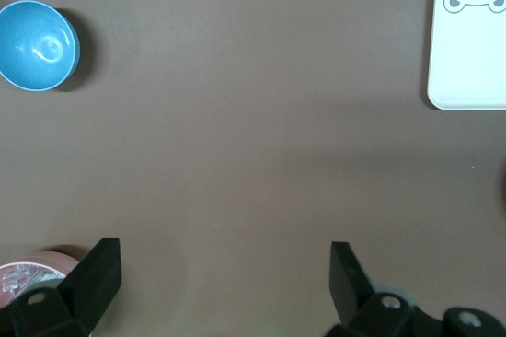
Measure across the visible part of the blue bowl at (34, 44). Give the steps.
Actual size ≈ 13.0 cm
Edge pixels: (2, 75), (61, 16)
Size in pixels = sqrt((61 - 2)^2 + (75 - 16)^2) = 83 px
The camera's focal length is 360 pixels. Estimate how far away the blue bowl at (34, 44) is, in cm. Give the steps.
Depth = focal length * actual size / size in pixels = 360 * 13.0 / 83 = 56.4 cm
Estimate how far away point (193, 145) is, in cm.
61.0
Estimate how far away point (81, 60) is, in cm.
58.9
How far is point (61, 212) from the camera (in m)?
0.635
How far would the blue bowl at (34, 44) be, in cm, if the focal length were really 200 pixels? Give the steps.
Depth = focal length * actual size / size in pixels = 200 * 13.0 / 83 = 31.3 cm
